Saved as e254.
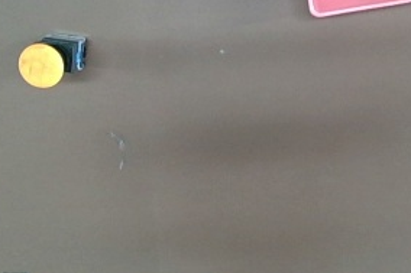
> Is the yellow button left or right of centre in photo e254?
left
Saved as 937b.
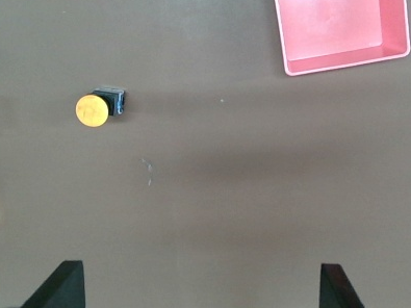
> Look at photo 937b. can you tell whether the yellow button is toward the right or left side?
left
